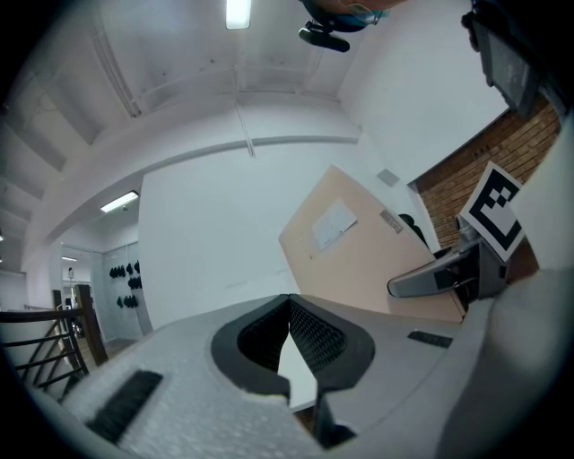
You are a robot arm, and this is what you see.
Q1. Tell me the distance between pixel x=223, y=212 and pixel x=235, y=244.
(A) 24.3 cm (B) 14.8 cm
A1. A

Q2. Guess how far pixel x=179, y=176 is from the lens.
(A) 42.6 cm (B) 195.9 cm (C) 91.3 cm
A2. C

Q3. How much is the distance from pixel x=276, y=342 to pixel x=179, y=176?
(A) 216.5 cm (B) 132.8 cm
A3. B

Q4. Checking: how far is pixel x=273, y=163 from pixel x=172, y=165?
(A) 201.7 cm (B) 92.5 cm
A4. B

